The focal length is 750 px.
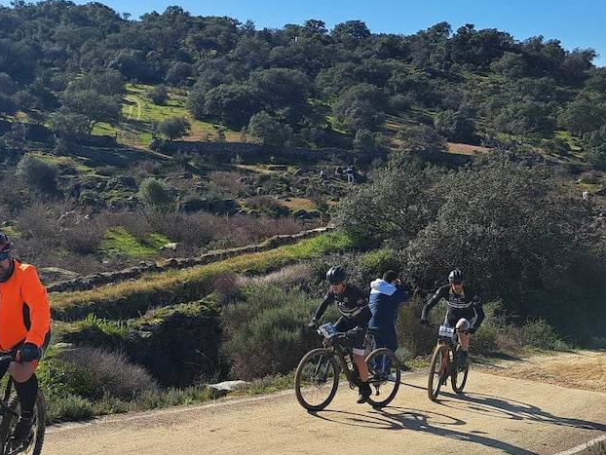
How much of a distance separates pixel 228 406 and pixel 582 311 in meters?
15.5

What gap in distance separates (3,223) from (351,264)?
2428 centimetres

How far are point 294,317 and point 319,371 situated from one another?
8301 mm

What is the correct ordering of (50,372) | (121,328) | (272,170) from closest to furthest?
(50,372) → (121,328) → (272,170)

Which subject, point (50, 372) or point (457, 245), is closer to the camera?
point (50, 372)

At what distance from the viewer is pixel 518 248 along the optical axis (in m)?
22.9

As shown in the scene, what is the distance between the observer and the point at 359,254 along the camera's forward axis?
2734 cm

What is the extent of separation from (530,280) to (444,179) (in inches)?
200

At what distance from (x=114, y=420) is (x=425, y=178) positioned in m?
20.4

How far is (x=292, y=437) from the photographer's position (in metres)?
8.79

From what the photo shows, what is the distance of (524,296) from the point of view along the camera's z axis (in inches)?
895

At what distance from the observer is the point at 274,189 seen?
56.0 m

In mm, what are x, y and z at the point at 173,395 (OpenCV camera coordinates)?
(-1970, 2546, 11310)

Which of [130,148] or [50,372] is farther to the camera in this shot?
[130,148]

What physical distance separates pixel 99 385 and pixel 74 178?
4509cm

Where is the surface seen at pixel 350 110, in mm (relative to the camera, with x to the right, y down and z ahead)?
(4631, -12322, 81546)

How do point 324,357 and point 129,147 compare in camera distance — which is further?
point 129,147

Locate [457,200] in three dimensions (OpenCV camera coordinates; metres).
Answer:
(4.53, -0.83, 24.11)

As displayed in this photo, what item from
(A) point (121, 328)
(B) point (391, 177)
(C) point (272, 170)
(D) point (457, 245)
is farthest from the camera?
(C) point (272, 170)

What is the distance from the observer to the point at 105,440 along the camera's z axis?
7.95 m

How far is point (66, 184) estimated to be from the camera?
176ft

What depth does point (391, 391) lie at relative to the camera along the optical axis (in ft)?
35.4

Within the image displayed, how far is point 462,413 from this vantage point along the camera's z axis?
11036 mm
